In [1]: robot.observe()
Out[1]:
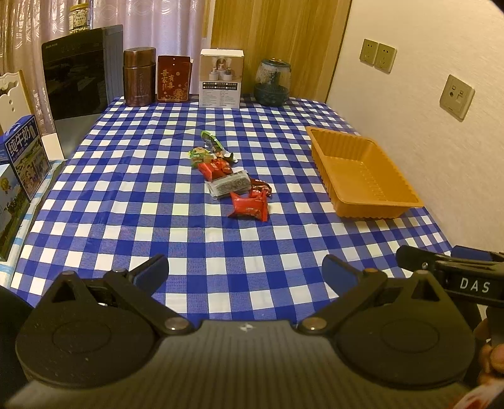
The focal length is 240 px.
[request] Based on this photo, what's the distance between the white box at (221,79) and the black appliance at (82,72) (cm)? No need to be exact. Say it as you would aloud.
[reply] sixty-one centimetres
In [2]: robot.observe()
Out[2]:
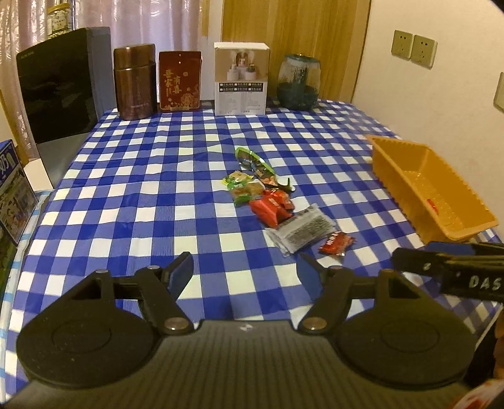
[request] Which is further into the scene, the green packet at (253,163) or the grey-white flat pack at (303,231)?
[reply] the green packet
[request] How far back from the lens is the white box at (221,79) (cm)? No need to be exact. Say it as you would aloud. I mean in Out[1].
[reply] sixty-six centimetres
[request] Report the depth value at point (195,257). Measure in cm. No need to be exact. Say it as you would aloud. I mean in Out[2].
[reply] twenty-six centimetres
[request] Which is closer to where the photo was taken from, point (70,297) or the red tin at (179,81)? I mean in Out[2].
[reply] point (70,297)
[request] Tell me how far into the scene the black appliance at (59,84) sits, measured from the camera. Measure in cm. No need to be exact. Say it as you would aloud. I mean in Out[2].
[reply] fifty-four centimetres
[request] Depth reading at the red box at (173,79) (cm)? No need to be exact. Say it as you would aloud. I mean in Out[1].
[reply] sixty-seven centimetres
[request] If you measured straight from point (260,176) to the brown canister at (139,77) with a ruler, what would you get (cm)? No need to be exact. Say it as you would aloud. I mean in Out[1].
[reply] fifty-two centimetres
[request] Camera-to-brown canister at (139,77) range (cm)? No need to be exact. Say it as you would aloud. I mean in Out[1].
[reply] sixty-two centimetres
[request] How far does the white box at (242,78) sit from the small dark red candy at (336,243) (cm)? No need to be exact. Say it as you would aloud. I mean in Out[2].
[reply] forty-five centimetres
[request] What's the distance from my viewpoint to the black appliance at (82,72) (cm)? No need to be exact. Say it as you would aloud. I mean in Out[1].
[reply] sixty-nine centimetres
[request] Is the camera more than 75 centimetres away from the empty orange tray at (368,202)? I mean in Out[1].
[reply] no
